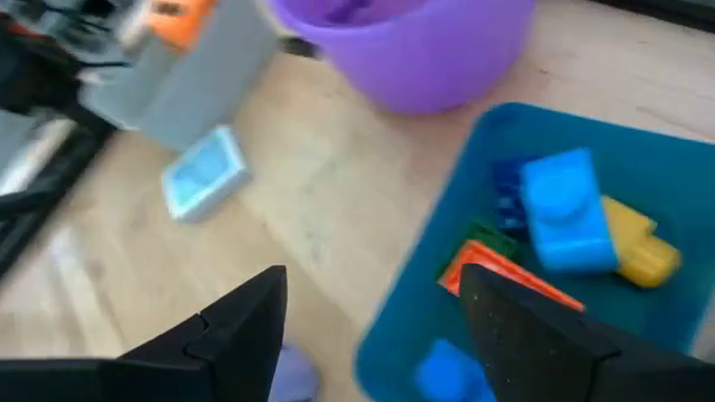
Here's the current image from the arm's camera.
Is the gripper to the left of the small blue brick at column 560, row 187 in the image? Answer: Yep.
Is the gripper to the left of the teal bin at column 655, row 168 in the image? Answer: Yep.
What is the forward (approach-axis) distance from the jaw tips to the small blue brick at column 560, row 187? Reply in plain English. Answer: Counting only the direction the gripper points, the small blue brick at column 560, row 187 is ahead of the jaw tips by 7.5 cm.
